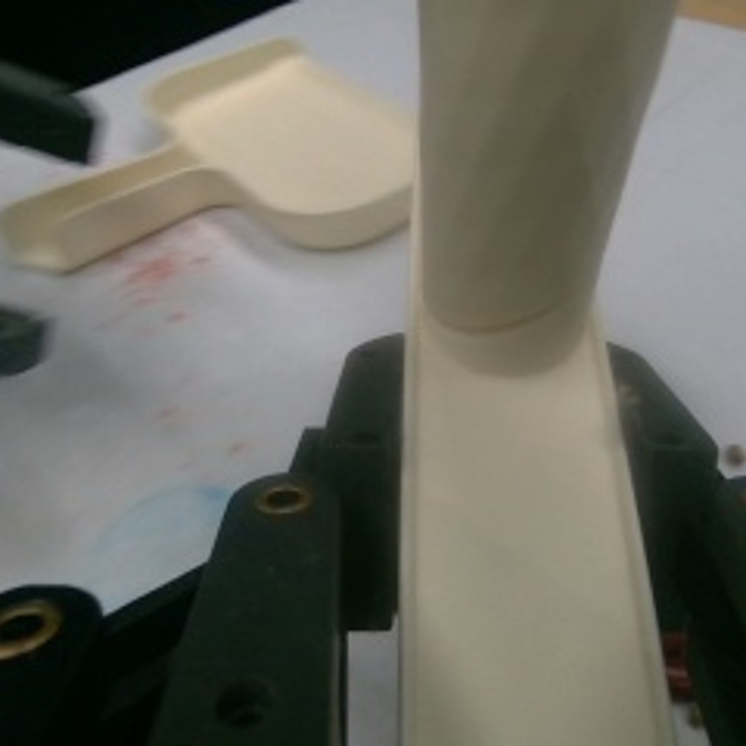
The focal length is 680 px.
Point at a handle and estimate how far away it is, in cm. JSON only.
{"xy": [85, 219], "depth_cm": 25.6}
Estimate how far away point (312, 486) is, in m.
0.074
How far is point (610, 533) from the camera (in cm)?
7.8
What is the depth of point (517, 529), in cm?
7.8
